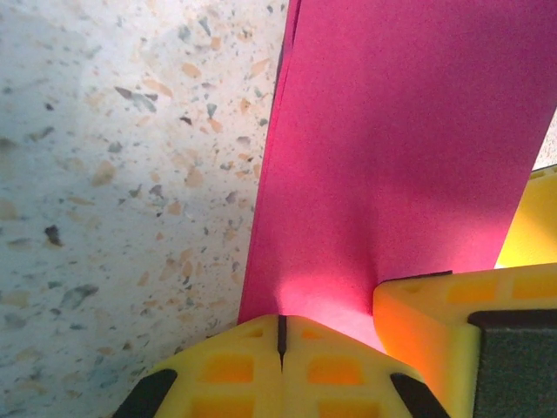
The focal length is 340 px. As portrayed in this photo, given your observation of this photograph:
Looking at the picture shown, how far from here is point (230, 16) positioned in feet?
0.20

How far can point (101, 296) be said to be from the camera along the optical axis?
0.06 meters

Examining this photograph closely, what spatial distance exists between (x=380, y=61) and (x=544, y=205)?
0.10 m

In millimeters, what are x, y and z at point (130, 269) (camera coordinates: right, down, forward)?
(-28, 11, 63)

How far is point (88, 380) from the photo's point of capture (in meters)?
0.06

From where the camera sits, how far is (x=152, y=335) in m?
0.07

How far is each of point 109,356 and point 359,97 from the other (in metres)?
0.08

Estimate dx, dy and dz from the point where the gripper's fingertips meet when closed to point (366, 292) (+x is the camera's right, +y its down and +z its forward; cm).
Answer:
(2.6, -0.9, 1.1)

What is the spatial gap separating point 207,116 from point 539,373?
0.238ft

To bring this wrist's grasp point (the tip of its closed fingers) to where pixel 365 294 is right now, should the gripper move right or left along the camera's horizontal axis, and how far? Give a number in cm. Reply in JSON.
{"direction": "right", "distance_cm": 2.5}

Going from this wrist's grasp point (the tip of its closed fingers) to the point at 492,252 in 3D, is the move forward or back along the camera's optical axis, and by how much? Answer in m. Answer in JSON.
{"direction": "forward", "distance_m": 0.034}

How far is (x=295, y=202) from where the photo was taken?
3.29 inches

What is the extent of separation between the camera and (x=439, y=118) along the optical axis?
0.319ft

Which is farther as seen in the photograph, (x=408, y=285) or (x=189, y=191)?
(x=408, y=285)

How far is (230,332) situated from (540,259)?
0.13m

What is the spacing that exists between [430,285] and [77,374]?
0.08 metres

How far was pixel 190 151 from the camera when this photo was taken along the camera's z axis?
65mm

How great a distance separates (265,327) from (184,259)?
2.6 cm

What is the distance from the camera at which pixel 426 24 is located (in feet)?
0.28

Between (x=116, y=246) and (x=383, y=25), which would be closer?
(x=116, y=246)

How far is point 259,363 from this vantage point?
65 millimetres

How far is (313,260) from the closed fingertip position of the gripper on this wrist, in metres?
0.02

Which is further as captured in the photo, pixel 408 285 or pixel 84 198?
pixel 408 285

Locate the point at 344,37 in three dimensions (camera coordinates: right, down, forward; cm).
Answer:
(1.5, -3.9, 7.7)

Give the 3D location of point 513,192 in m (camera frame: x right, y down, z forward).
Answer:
(0.085, -0.006, 0.122)
